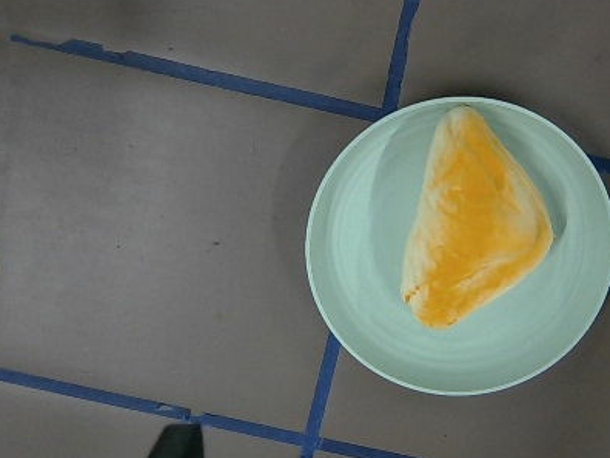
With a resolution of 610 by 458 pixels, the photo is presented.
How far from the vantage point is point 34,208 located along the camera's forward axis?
50.4 cm

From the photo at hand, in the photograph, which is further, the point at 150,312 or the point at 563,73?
the point at 150,312

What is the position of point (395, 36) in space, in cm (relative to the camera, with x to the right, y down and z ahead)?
(5.8, -12.4, 45.1)

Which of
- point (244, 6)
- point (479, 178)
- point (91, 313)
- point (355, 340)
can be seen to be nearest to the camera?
point (479, 178)

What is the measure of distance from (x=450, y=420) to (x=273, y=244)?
178 millimetres

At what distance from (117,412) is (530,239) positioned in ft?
1.04

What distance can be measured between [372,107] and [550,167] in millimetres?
122

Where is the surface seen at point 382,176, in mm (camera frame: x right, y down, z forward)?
(51, -34, 466)

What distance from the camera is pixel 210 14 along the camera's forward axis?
45.9 centimetres

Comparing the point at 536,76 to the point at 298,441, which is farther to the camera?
the point at 298,441

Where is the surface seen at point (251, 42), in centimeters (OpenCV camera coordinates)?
(-3.5, -12.1, 46.1)

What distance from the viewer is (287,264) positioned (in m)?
0.50

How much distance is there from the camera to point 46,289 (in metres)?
0.52

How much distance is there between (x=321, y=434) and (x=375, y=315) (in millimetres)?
101

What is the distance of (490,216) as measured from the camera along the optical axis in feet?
1.39

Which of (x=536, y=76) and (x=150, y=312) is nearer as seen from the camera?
(x=536, y=76)

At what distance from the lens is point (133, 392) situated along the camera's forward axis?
1.746 ft

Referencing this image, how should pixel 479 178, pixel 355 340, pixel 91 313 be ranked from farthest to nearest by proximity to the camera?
pixel 91 313 > pixel 355 340 > pixel 479 178

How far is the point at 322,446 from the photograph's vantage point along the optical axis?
52.9cm

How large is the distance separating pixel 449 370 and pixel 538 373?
6.6 centimetres

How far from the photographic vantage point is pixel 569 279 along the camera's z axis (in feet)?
1.54

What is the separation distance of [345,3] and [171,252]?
0.20 m

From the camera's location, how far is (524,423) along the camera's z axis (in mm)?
509
